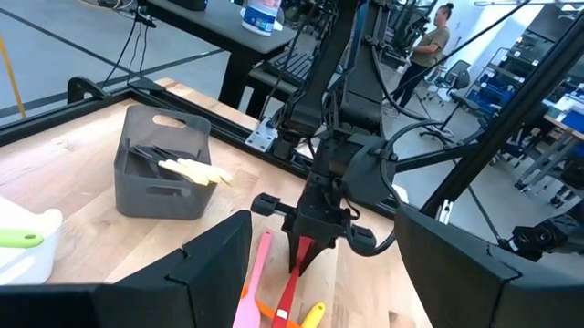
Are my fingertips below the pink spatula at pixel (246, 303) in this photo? No.
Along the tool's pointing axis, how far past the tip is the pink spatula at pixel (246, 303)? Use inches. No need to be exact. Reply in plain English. Looking down the gripper's axis, the fingertips are behind the pink spatula at pixel (246, 303) by 7 inches.
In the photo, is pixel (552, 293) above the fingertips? No.
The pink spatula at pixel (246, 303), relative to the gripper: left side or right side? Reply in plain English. Relative to the gripper, the pink spatula at pixel (246, 303) is on the left.
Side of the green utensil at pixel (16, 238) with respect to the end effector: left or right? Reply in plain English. Measured against the claw, the green utensil at pixel (16, 238) lies left.
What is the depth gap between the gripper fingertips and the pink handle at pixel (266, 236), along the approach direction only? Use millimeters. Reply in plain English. Measured along the approach axis, the fingertips are short of the pink handle at pixel (266, 236) by 309 millimeters.
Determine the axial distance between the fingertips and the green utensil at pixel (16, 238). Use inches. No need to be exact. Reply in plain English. The forward offset of the green utensil at pixel (16, 238) from the gripper's fingertips along the tool axis is 4 inches.
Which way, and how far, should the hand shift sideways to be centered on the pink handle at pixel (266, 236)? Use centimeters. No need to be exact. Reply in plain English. The lateral move that lines the hand up with the pink handle at pixel (266, 236) is 5 centimeters to the left.
